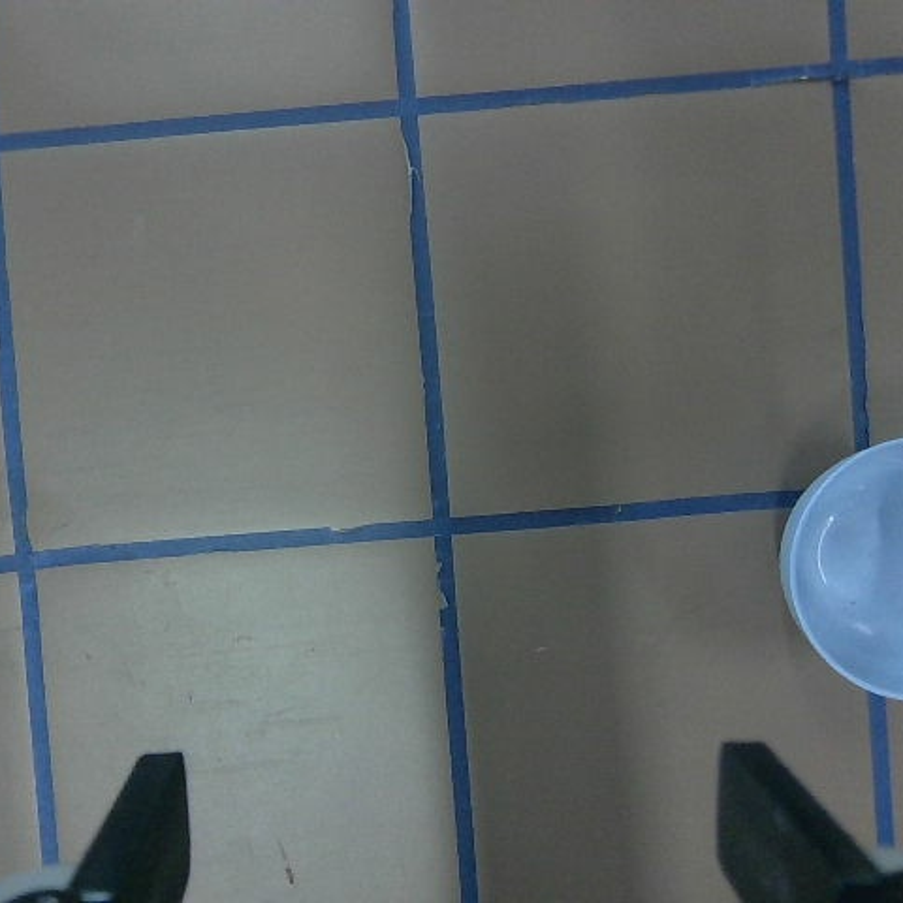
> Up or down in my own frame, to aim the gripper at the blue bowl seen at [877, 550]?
down
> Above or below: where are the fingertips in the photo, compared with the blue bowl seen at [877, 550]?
below
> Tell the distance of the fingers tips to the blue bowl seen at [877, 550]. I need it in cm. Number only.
42.1
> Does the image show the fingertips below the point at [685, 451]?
yes
